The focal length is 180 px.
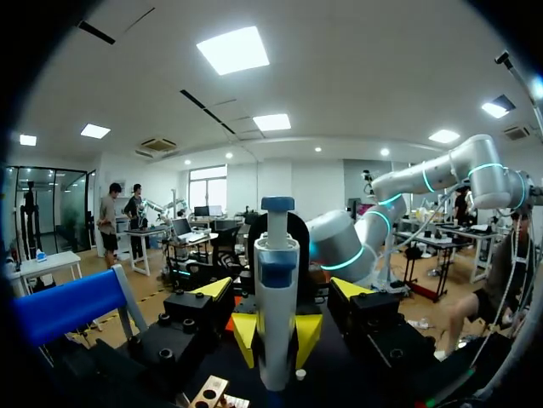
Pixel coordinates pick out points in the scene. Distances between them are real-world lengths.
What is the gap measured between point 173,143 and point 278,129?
2.429 m

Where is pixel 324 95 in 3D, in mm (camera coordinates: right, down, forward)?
(727, -1541, 2147)

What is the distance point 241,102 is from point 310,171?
3.370 meters

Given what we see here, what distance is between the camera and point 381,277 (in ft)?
6.482

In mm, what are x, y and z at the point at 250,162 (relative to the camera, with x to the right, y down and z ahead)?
(-657, -1310, 5554)

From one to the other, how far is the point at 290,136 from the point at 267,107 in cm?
128.3

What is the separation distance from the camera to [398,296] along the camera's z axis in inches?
63.18

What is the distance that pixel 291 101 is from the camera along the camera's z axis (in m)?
2.374

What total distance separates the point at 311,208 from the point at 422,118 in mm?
3854

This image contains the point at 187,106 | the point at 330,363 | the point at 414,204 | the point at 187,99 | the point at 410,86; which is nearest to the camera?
the point at 330,363

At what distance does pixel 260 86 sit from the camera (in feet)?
6.499

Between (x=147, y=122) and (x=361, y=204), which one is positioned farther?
(x=361, y=204)

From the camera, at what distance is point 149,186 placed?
4509 millimetres

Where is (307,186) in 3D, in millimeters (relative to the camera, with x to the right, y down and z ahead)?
(1067, -507, 5265)

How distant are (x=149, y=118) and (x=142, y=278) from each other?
8.590 feet

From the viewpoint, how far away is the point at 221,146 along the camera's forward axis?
13.258 ft

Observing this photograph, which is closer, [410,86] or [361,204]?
[410,86]

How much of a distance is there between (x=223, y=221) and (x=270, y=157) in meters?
2.329

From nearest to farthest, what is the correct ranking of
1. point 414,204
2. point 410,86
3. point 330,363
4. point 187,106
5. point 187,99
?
point 330,363, point 410,86, point 187,99, point 187,106, point 414,204

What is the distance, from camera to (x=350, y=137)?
351.7 cm

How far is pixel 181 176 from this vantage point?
5940 mm

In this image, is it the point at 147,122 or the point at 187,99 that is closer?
the point at 187,99

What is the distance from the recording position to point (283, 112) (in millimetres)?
2704
